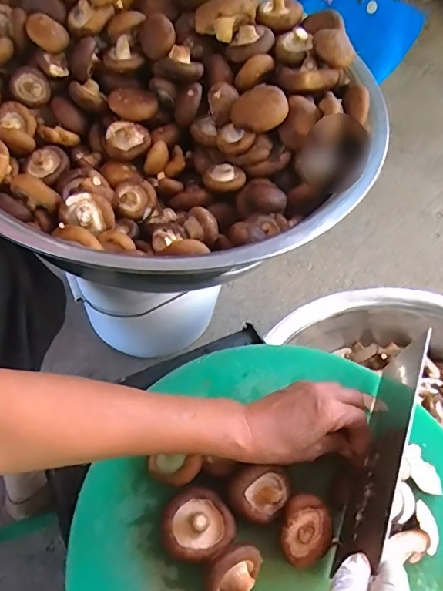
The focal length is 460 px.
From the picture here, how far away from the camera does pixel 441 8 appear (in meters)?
1.620

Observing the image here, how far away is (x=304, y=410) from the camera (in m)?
0.398

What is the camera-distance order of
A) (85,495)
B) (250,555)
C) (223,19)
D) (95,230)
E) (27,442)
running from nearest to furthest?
(27,442)
(250,555)
(85,495)
(95,230)
(223,19)

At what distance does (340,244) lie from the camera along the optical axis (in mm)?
1101

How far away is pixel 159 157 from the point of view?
0.552 m

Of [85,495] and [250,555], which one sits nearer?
[250,555]

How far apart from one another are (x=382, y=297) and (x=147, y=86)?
493 mm

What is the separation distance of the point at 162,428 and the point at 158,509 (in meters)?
0.126

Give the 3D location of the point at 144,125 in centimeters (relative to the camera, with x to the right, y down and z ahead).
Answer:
(-9.5, -20.8, 56.2)

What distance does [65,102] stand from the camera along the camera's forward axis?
552 mm

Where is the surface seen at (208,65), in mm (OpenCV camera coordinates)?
(-17, -285, 579)

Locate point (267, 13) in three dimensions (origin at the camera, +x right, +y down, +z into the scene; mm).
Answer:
(56, -348, 582)

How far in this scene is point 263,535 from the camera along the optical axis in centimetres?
41.1

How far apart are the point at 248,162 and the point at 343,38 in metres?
0.172

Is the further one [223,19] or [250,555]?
[223,19]

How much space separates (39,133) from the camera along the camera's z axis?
542 mm

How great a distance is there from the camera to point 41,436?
29.9 centimetres

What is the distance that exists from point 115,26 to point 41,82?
0.363 feet

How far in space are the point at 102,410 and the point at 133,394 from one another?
3.2 cm

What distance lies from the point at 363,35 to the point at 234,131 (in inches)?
24.74

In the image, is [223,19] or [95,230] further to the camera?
[223,19]

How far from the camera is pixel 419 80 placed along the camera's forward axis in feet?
4.761

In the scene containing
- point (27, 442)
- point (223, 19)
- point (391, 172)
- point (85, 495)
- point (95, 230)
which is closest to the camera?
point (27, 442)
